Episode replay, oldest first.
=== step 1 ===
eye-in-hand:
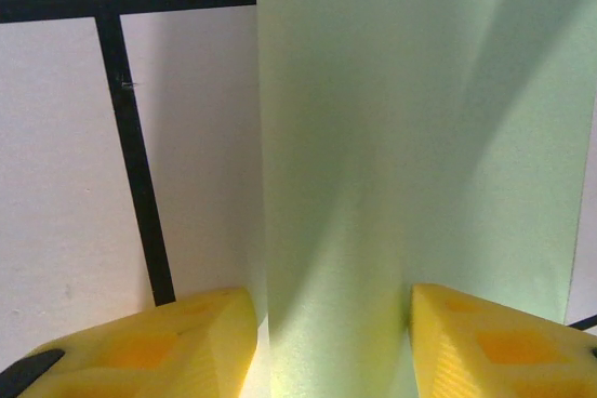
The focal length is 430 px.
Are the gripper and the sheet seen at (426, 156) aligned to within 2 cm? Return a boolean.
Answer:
false
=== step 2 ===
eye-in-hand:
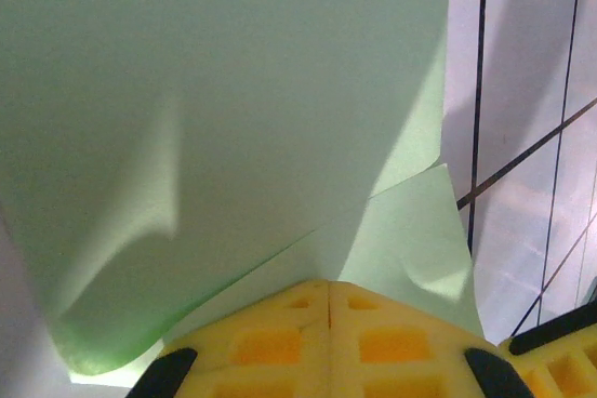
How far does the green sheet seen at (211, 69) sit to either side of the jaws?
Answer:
left: 1.8 cm
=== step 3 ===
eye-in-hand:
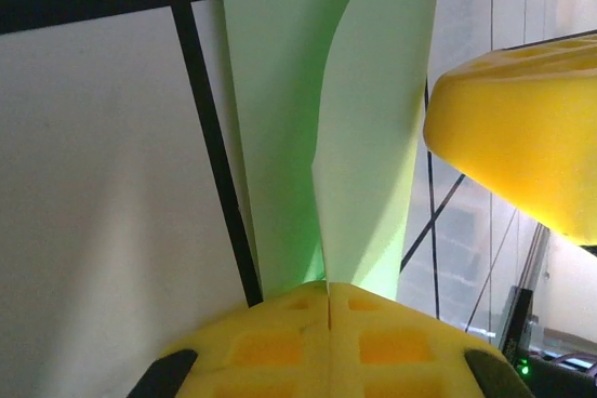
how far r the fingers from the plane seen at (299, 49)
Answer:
about 5.6 cm
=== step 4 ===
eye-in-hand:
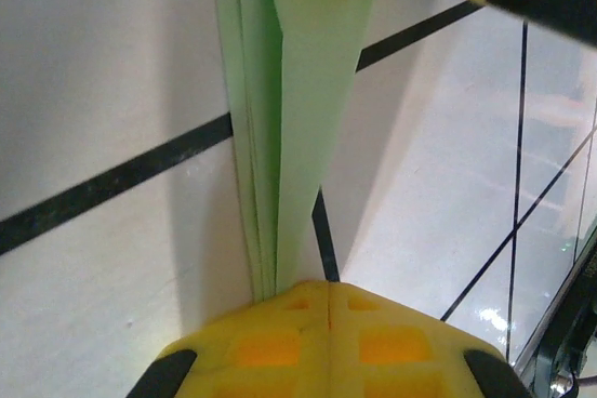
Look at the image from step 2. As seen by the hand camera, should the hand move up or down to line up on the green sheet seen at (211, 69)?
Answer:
up
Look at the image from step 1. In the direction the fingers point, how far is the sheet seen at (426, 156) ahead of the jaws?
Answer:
about 1.6 cm
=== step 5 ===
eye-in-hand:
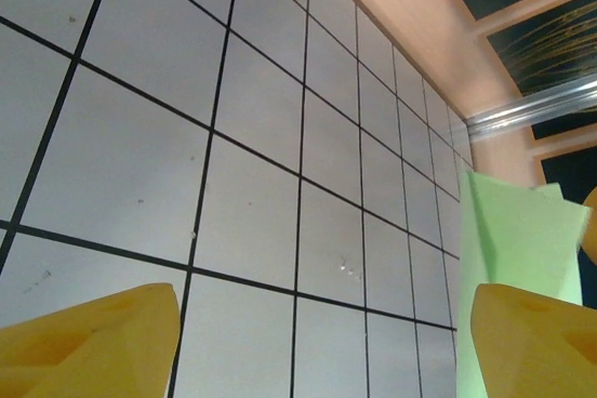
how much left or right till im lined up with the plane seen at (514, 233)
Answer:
right: 9.8 cm
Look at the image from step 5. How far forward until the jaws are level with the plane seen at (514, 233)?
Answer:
about 10.7 cm
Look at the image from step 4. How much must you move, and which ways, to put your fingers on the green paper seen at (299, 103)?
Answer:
left: 0.5 cm; up: 4.5 cm; forward: 0.3 cm
